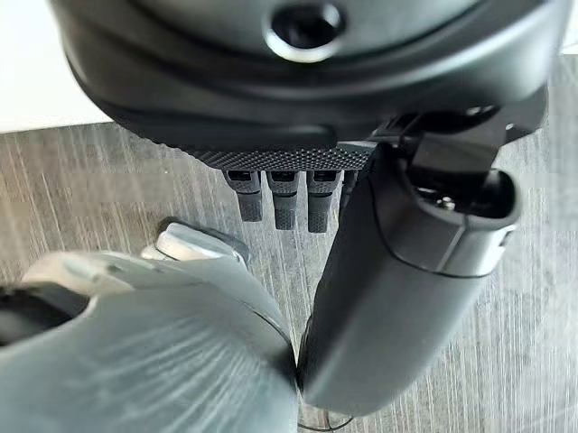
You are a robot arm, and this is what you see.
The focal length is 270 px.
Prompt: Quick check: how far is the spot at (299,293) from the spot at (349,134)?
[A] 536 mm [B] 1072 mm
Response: A

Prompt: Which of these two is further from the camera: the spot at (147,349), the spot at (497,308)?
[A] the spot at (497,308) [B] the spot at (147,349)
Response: A

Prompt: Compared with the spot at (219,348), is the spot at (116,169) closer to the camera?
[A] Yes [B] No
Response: B

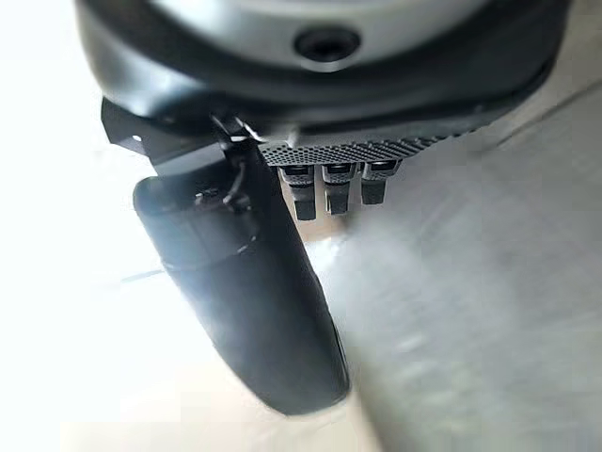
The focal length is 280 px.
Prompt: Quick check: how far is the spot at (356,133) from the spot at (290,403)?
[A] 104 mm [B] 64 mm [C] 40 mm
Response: A

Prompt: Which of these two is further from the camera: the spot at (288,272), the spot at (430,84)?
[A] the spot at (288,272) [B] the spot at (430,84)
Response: A

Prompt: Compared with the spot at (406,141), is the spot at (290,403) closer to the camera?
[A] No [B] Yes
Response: A

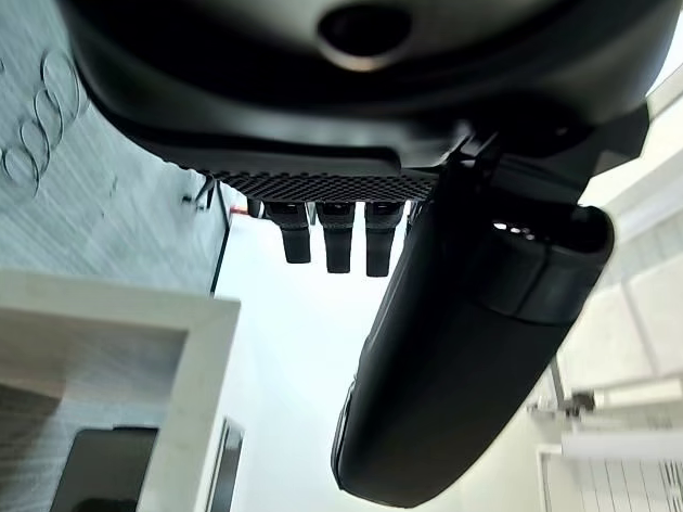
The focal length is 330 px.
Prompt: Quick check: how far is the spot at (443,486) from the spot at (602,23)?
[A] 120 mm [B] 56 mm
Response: A

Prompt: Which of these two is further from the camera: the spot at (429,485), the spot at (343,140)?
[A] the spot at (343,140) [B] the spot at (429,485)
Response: B

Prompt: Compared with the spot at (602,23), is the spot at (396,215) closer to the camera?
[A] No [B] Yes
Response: A

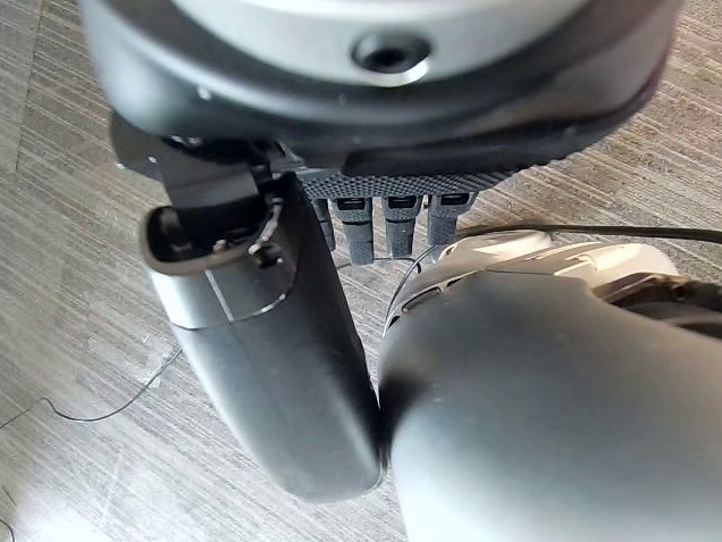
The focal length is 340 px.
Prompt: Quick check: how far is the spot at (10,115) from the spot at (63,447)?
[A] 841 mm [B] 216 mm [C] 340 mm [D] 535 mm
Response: A

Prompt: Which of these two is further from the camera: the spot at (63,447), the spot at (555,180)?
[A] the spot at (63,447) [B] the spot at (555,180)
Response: A

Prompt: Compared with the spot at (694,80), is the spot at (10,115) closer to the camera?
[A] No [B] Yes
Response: A

